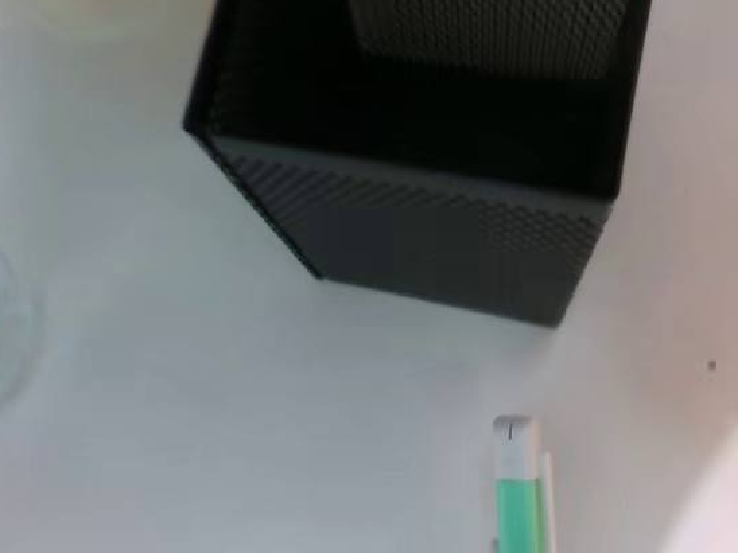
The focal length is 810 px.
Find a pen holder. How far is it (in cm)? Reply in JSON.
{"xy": [442, 109], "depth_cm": 24.7}
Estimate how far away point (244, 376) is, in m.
0.239
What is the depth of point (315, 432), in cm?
23.0
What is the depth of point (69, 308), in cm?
25.7
